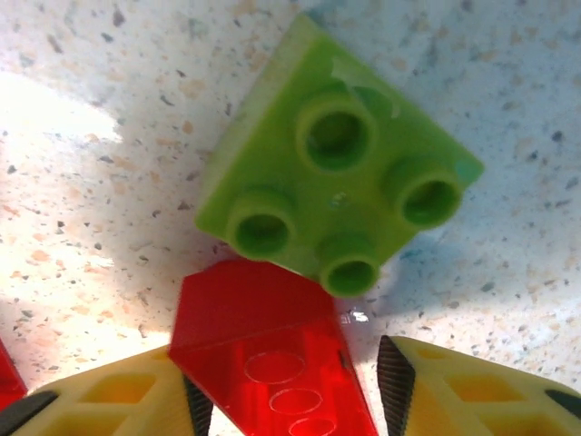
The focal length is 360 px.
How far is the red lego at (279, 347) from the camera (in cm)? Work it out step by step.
Actual span ≈ 3.4 cm
Opposite edges: (170, 347), (347, 347)
Span in the image = 347 - 170 = 177 px
Depth = focal length * actual span / span in the image = 360 * 3.4 / 177 = 6.9 cm
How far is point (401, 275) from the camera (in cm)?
9.1
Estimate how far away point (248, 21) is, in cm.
5.4
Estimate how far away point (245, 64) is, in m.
0.057
